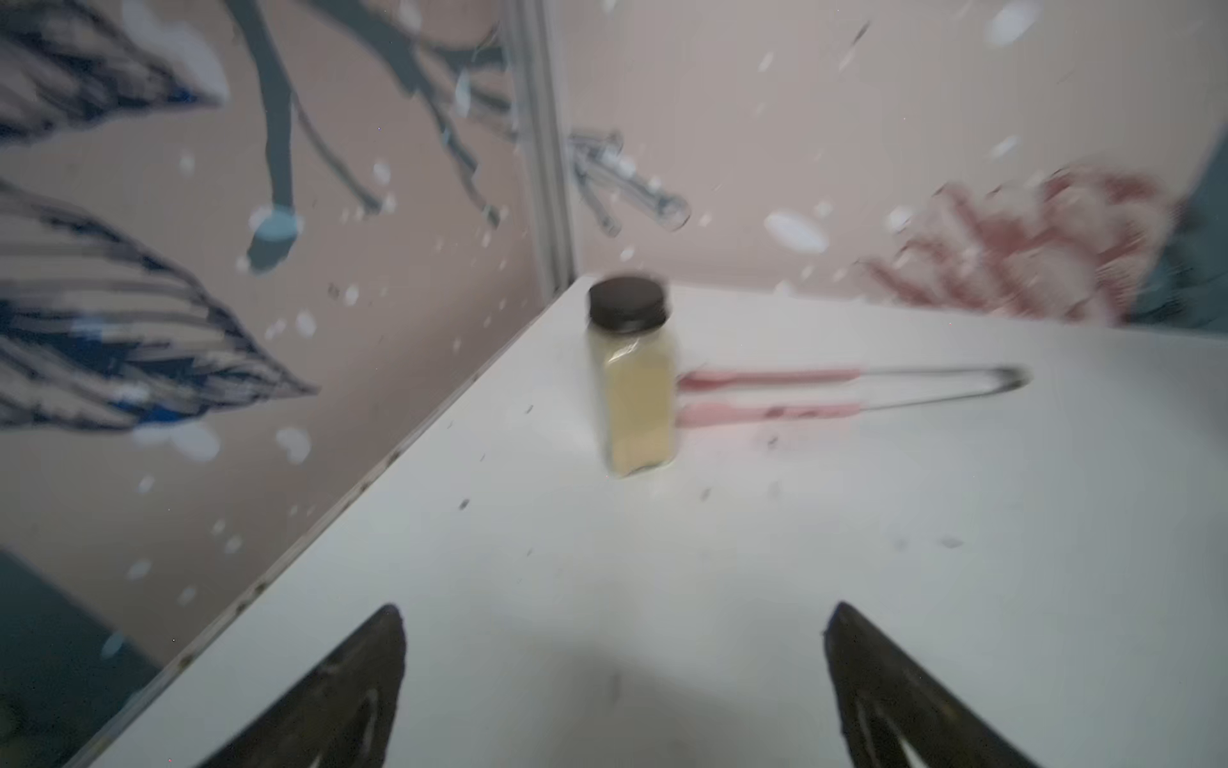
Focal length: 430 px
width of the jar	4.2 cm
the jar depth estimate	21.9 cm
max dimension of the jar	10.9 cm
